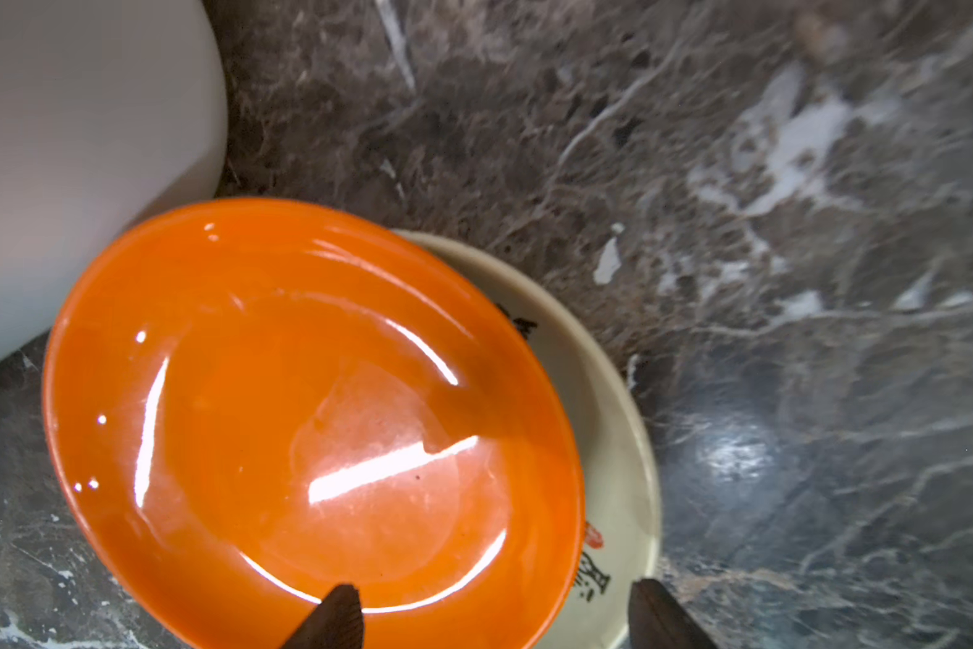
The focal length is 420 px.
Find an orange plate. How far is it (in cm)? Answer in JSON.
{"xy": [306, 423], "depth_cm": 12.8}
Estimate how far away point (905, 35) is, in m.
0.085
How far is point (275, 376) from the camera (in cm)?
12.4
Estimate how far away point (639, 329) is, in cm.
11.4
